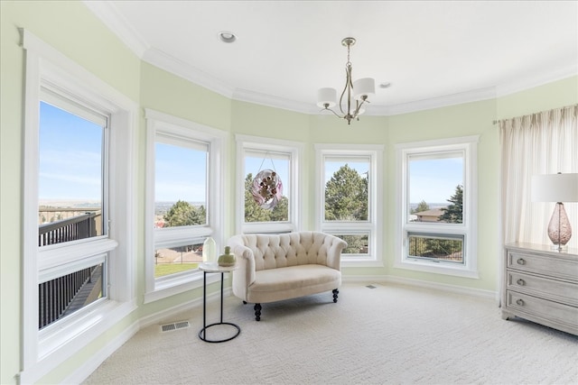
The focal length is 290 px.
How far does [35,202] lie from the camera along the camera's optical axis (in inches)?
68.3

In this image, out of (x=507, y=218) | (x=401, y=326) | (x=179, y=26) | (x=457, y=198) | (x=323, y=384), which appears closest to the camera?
(x=323, y=384)

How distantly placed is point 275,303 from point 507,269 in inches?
106

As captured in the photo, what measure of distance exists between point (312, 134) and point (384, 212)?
1.71m

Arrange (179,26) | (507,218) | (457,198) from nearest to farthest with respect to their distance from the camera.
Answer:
(179,26) → (507,218) → (457,198)

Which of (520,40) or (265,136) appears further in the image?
(265,136)

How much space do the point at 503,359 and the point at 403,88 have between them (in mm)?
3192

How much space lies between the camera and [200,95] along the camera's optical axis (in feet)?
11.7

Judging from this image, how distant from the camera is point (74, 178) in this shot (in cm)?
229

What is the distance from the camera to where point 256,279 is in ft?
10.9

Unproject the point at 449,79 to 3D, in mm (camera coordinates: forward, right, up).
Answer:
(3654, 1999, 1408)

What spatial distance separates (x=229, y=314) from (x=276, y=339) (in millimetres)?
811

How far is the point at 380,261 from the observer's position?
4727mm

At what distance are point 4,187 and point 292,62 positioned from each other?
2673 millimetres

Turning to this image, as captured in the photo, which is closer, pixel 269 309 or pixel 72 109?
pixel 72 109

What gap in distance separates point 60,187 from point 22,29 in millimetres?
1048

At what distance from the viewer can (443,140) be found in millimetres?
4273

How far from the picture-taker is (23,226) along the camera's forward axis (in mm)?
1647

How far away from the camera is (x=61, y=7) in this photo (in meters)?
1.92

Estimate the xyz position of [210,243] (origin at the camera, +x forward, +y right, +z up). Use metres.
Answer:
(2.99, -0.80, -0.52)

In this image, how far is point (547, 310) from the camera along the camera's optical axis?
2.91 meters

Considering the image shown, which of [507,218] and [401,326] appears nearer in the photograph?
[401,326]

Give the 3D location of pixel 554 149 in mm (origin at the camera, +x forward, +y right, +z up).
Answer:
(3291, 2987, 487)
